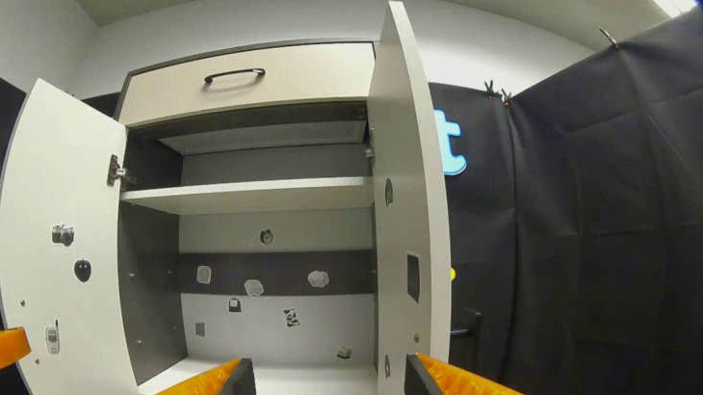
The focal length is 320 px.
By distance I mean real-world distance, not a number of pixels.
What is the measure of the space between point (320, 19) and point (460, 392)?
1.036m

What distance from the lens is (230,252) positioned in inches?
14.70

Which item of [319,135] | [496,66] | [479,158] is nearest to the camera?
[319,135]

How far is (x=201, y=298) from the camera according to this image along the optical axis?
0.353 metres

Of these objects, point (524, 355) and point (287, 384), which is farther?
point (524, 355)

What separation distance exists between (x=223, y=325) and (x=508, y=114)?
2.269 feet

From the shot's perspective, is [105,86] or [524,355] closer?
[524,355]

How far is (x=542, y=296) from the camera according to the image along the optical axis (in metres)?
0.451

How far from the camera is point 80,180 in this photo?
18.3cm

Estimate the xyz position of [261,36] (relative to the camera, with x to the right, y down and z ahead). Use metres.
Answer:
(-0.255, -0.560, 0.786)

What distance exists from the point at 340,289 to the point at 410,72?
323 mm

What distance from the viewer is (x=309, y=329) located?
1.189ft

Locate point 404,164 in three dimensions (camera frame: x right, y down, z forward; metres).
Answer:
(0.025, -0.018, 0.143)

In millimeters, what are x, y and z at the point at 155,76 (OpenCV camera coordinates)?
(-204, -154, 259)

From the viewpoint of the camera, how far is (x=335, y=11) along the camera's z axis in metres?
0.833

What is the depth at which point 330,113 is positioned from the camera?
11.09 inches

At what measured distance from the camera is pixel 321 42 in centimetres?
27.6

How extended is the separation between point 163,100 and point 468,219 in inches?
19.73

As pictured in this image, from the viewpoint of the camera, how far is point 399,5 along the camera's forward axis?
0.437 feet

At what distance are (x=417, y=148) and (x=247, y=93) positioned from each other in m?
0.196

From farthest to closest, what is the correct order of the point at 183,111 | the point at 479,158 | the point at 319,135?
the point at 479,158 → the point at 319,135 → the point at 183,111

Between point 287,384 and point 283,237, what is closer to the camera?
point 287,384

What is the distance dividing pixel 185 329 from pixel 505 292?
0.543 metres
